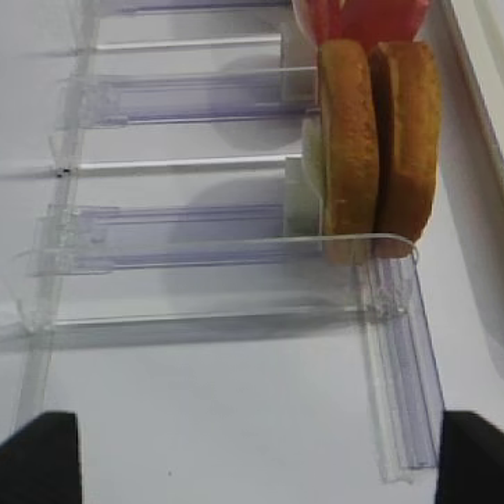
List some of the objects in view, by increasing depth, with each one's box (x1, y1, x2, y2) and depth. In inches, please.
1. brown bread slice: [318, 40, 379, 235]; 10.7 in
2. brown bread slice: [369, 42, 442, 242]; 10.7 in

